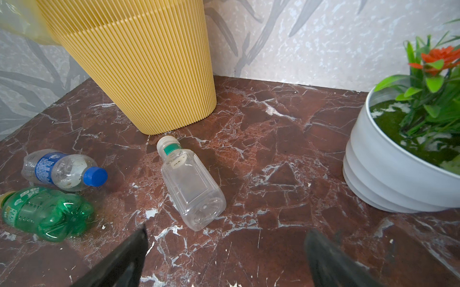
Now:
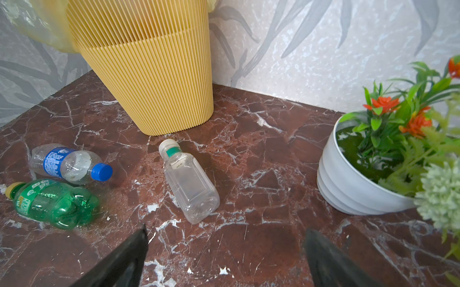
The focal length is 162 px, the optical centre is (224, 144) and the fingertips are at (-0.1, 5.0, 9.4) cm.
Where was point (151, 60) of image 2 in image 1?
[137, 43]
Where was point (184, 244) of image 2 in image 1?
[186, 255]
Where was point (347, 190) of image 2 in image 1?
[391, 179]
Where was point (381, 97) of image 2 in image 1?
[435, 50]
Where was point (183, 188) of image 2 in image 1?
[181, 189]
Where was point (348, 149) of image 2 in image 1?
[385, 128]
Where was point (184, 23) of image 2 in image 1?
out of view
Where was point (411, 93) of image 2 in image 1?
out of view
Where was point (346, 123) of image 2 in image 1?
[379, 97]
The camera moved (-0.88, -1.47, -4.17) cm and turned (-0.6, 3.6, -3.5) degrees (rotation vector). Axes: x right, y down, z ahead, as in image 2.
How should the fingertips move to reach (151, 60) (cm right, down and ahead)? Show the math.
In image 1: (137, 43)
Lens distortion: small
Without the rotation = (137, 43) rotated by (0.6, -3.6, 3.5) degrees = (130, 31)
Parallax in y = 31 − 60 = -29 px
Pixels from centre = 31 − 144 = -113 px
Depth = (focal length × move down − pixels from centre × move ahead) / parallax = (162 × (-1.47) − (-113) × (-4.17)) / (-29) = (-238.14 − 471.21) / (-29) = -709.35 / (-29) = 24.5 cm
Right of the camera ≈ -11.0 cm
Down from the camera ≈ -11.9 cm
From the fingertips = (right, down, depth) − fingertips = (-11.0, -11.9, 24.5) − (-0.1, 5.0, 9.4) = (-10.9, -16.9, 15.1) cm
Between the fingers? no
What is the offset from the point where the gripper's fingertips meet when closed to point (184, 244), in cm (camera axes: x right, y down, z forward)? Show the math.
In image 1: (186, 255)
Lens distortion: small
Without the rotation = (186, 255) rotated by (0.6, -3.6, 3.5) degrees = (169, 252)
Parallax in x = 169 − 184 = -15 px
Pixels from centre = 169 − 224 = -55 px
Depth = (focal length × move right − pixels from centre × move ahead) / parallax = (162 × (-0.88) − (-55) × (-4.17)) / (-15) = (-142.56 − 229.35) / (-15) = -371.91 / (-15) = 24.8 cm
Right of the camera ≈ -6.0 cm
Down from the camera ≈ 14.3 cm
From the fingertips = (right, down, depth) − fingertips = (-6.0, 14.3, 24.8) − (-0.1, 5.0, 9.4) = (-5.9, 9.3, 15.4) cm
Between the fingers? no
